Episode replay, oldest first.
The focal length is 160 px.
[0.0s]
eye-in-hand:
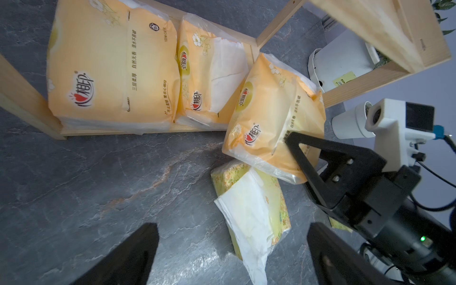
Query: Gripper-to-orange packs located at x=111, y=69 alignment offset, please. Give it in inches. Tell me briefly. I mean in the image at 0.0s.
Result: About 4.3 in to the left and 3.0 in up.
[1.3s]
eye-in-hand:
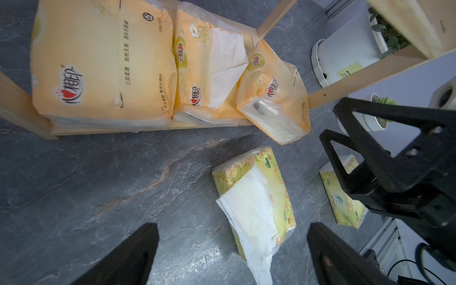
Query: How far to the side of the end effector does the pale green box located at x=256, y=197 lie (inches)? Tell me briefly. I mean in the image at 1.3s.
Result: Looks like 1.4 in to the right.
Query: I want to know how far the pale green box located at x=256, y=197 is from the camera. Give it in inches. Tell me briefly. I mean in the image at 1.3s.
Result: About 8.2 in from the camera.
